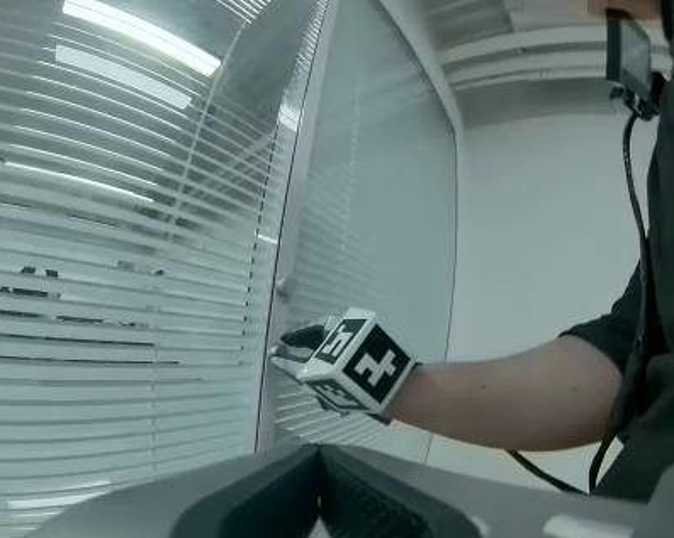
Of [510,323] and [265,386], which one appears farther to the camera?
[510,323]

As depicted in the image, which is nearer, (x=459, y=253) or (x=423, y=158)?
(x=423, y=158)

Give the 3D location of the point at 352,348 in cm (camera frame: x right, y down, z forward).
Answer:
(1.3, 6.4, 20.0)

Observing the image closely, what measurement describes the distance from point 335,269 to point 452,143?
110.6 cm

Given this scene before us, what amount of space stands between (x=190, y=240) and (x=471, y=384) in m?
0.365

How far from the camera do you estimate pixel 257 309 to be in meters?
0.385

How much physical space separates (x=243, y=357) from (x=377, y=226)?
16.93 inches

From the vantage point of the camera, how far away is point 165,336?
27.5cm

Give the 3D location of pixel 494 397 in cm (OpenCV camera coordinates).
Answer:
(14.6, 11.0, 19.3)

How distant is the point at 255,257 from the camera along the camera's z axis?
0.388 metres

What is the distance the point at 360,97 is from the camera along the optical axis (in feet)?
2.023

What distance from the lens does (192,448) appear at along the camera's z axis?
0.893ft

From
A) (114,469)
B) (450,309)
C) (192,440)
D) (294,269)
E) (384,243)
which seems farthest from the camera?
(450,309)

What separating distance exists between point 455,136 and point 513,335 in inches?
39.63

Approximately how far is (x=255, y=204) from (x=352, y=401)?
0.317 meters

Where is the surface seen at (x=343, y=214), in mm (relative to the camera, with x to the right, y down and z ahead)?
(14, -112, 533)

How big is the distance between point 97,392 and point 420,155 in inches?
39.81

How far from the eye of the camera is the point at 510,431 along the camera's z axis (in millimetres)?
182

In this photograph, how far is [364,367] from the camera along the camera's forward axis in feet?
0.658

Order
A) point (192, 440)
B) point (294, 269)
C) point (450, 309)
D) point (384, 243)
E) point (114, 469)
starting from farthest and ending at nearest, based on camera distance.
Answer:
point (450, 309)
point (384, 243)
point (294, 269)
point (192, 440)
point (114, 469)

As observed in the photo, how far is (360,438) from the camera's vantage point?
535 mm

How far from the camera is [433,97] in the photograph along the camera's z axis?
3.492 ft

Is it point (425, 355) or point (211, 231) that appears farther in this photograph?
point (425, 355)
